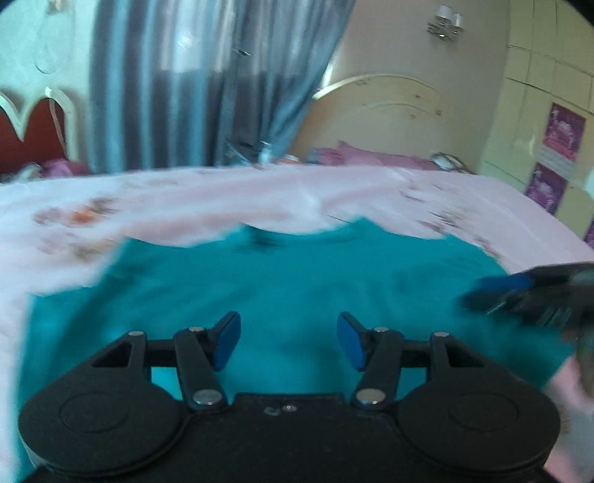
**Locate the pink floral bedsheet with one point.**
(186, 201)

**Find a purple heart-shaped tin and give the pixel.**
no purple heart-shaped tin in view

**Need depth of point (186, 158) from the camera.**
about 1.4 m

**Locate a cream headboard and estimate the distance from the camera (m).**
(386, 112), 1.6 m

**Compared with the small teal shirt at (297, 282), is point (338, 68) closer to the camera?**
no

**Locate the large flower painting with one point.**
not visible

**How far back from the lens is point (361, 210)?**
about 0.4 m

